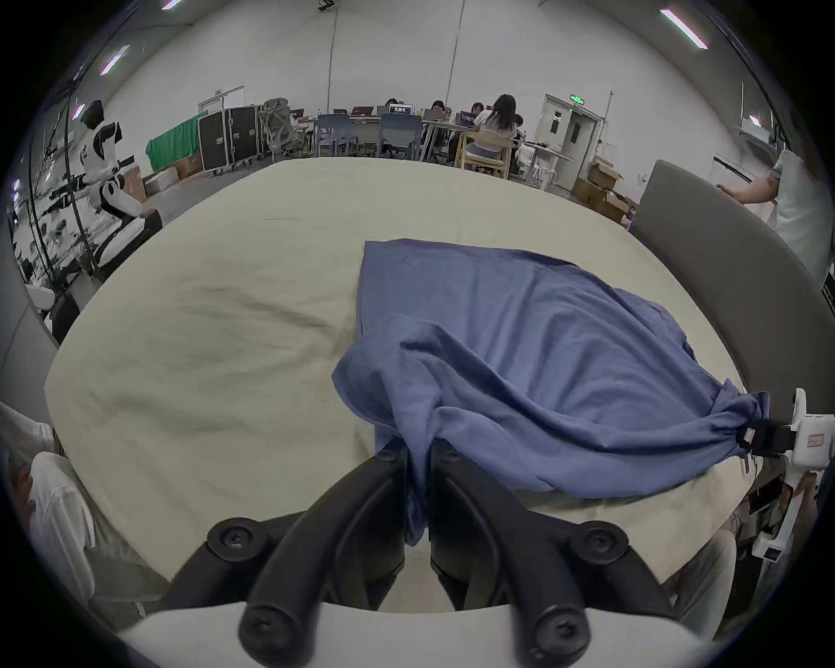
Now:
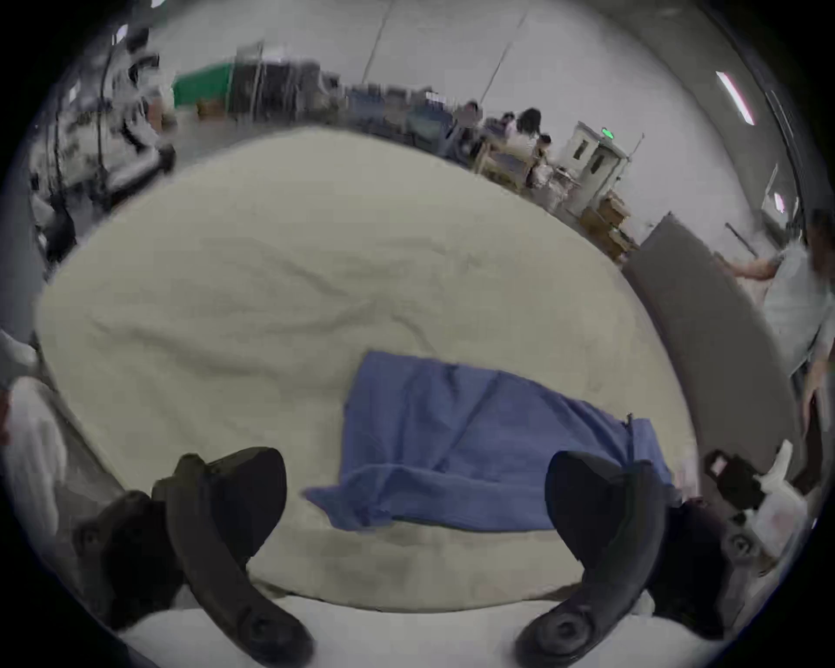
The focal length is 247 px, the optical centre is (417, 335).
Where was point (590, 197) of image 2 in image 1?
[578, 167]
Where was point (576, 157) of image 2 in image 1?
[553, 131]
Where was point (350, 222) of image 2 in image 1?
[318, 252]
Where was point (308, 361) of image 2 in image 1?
[280, 412]
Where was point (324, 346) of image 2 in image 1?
[295, 392]
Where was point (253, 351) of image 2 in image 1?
[226, 410]
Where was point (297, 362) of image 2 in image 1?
[269, 415]
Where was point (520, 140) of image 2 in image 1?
[493, 129]
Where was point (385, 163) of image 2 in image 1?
[354, 185]
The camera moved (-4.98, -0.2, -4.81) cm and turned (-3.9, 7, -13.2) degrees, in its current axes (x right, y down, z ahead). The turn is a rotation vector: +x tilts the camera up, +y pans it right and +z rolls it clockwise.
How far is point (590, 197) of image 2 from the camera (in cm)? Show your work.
Same point in image 1: (578, 167)
Lens distortion: too large to triangulate
Depth ≈ 465.2 cm
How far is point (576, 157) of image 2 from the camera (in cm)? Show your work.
Same point in image 1: (553, 131)
Lens distortion: too large to triangulate
Depth ≈ 392.8 cm
